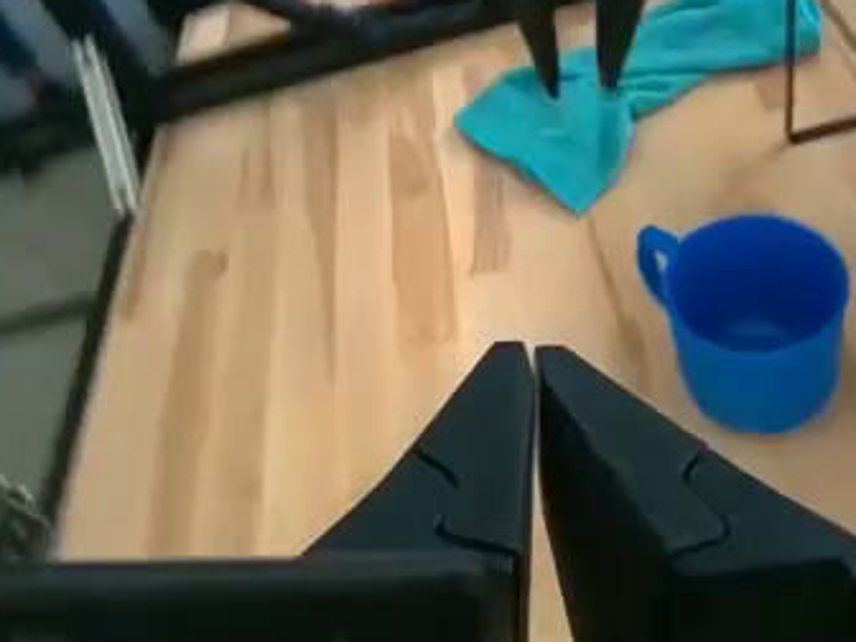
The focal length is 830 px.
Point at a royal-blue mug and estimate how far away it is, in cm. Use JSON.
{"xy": [747, 278], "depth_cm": 45.2}
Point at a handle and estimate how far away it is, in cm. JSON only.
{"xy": [658, 243], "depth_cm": 45.0}
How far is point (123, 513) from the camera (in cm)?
51.9
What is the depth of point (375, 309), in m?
0.575
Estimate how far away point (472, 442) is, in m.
0.076
